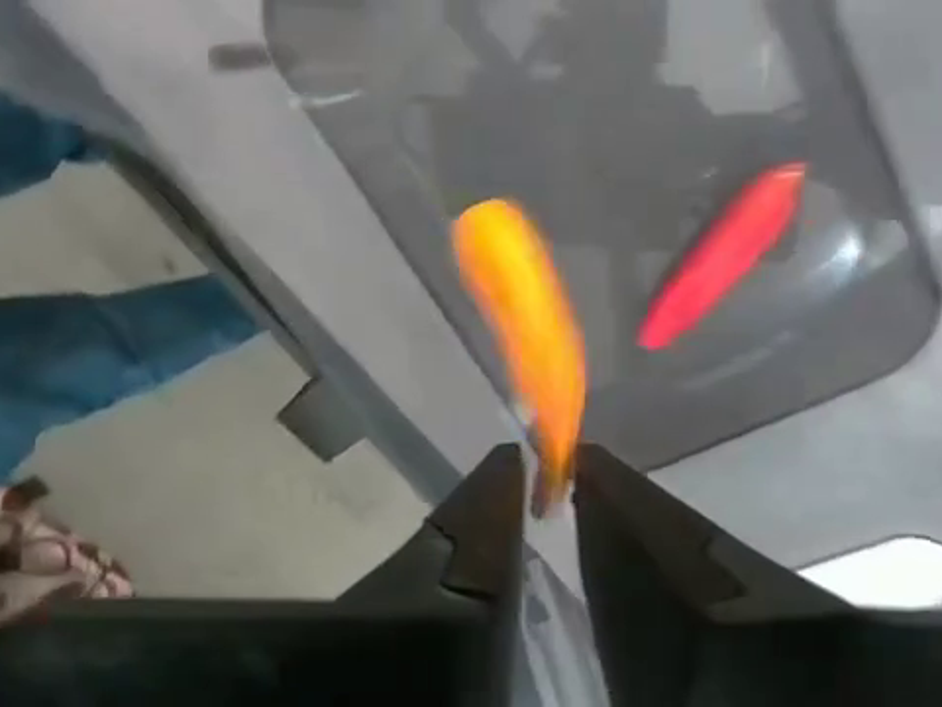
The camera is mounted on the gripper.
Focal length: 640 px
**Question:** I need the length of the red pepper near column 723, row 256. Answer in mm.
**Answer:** approx. 62 mm

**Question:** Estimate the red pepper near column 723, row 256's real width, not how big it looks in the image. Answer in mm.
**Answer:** approx. 16 mm

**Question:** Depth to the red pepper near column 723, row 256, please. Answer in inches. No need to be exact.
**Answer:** approx. 7 in

